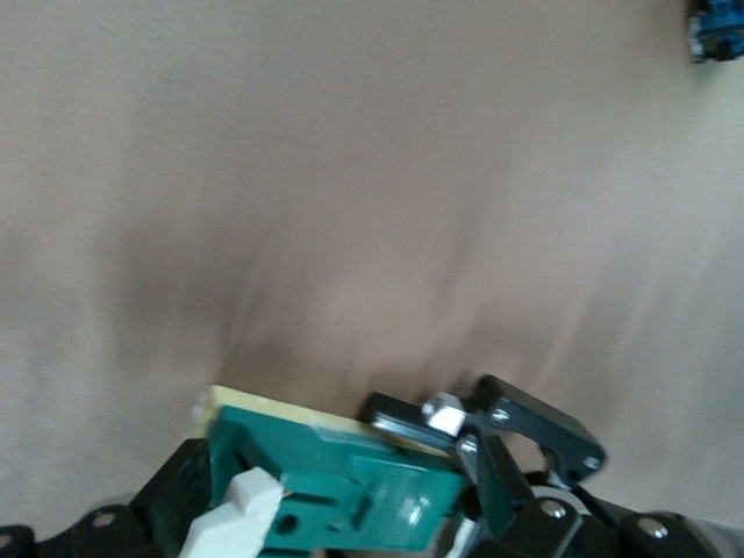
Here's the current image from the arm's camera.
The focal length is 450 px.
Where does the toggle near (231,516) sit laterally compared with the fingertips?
Probably 1.2 inches left.
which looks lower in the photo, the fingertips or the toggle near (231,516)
In the photo, the toggle near (231,516) appears lower than the fingertips.
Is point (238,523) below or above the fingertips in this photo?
In the photo, point (238,523) is below the fingertips.
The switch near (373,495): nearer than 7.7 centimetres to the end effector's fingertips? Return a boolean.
true
